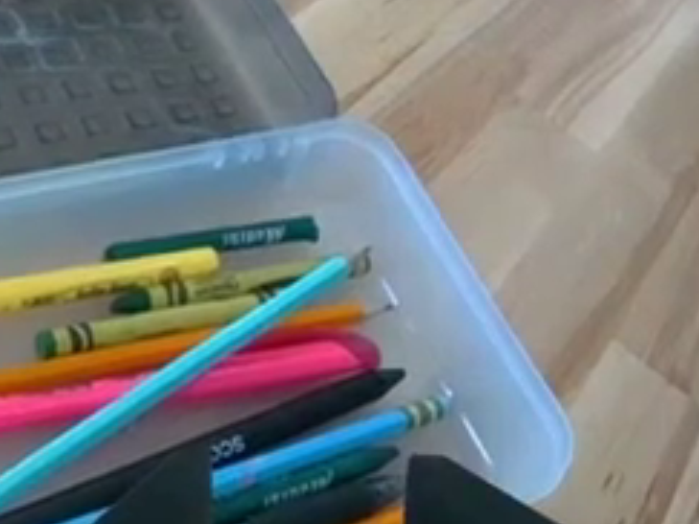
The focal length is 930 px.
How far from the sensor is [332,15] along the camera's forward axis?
42.1 cm

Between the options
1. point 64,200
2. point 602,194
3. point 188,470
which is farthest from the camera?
point 602,194

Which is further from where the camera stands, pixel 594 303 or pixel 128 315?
pixel 594 303

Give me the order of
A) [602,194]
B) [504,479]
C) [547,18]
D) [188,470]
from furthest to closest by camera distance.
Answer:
[547,18] > [602,194] > [504,479] > [188,470]

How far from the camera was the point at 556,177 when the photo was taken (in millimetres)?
412

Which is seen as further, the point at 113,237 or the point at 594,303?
the point at 594,303

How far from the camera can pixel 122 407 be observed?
9.89 inches

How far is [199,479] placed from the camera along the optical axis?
0.317ft

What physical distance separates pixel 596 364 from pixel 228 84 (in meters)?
0.173

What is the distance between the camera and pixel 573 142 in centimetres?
43.1

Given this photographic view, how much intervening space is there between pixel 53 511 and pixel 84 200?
3.66 inches

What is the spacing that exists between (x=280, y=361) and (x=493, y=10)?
0.257 m

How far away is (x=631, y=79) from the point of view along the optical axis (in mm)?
482

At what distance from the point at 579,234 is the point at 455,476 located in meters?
0.308

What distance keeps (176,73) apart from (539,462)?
0.630ft

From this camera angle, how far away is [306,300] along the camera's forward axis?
295 mm

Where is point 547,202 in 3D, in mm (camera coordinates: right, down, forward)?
(80, -23, 398)

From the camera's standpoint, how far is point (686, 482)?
33.5cm

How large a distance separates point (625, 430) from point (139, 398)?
0.178m

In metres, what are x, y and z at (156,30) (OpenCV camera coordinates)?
(-0.076, -0.090, 0.365)

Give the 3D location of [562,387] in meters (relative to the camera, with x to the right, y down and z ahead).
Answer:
(0.074, 0.045, 0.339)

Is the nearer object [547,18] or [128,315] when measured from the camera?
[128,315]

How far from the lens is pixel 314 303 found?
0.314 metres
